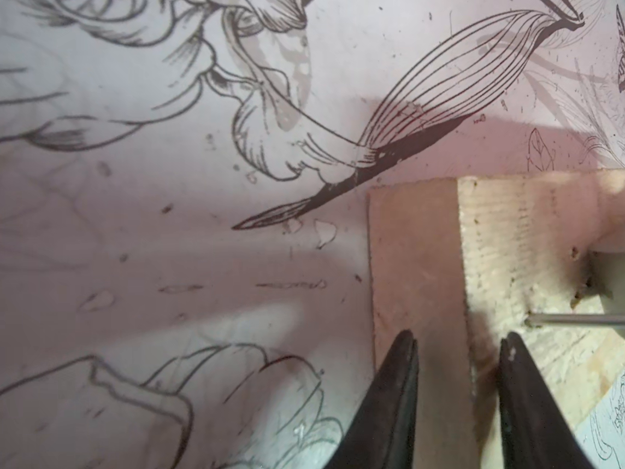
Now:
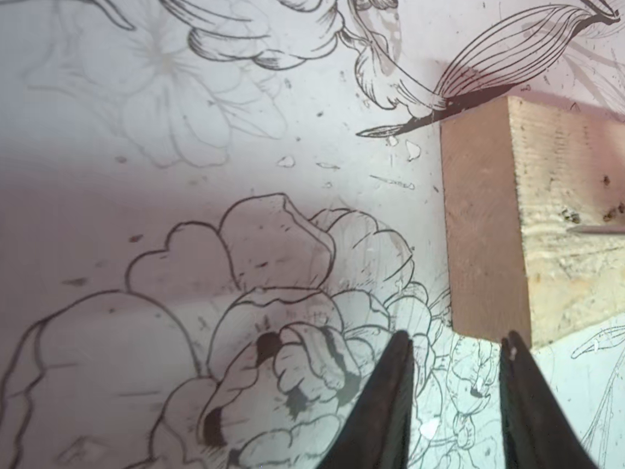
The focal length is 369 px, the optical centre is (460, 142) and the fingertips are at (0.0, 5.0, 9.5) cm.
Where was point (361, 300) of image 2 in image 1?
out of view
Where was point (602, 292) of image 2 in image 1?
[568, 402]
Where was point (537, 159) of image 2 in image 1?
[495, 259]
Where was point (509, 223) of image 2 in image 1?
[456, 357]
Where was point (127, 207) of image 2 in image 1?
out of view
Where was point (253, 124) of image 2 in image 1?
[27, 252]
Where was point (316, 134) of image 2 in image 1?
[160, 242]
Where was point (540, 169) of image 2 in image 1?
[498, 272]
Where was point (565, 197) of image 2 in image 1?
[528, 297]
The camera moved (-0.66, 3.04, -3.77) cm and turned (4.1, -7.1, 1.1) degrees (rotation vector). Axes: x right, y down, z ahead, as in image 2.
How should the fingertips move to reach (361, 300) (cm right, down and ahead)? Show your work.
Same point in image 1: out of view, so can't triangulate
Depth by eye ≈ 12.4 cm
Right of the camera ≈ -3.3 cm
Down from the camera ≈ 5.0 cm
Offset = (right, down, depth) - fingertips = (-3.3, 5.0, 12.4) - (0.0, 5.0, 9.5) = (-3.3, 0.0, 2.9) cm
Between the fingers? no
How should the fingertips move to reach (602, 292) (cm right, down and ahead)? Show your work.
Same point in image 1: (568, 402)
Lens distortion: small
Without the rotation = (568, 402) rotated by (-4.1, 7.1, -1.1) degrees = (634, 455)
Shift in y = 455 - 292 = 163 px
Pixels from centre = 455 - 142 = 313 px
Depth = (focal length × move down - pixels from centre × move ahead) / shift = (369 × 3.04 - 313 × (-3.77)) / 163 = (1121.76 - (-1180.01)) / 163 = 2301.77 / 163 = 14.1 cm
Right of the camera ≈ 5.5 cm
Down from the camera ≈ 5.4 cm
Offset = (right, down, depth) - fingertips = (5.5, 5.4, 14.1) - (0.0, 5.0, 9.5) = (5.5, 0.4, 4.6) cm
Between the fingers? no
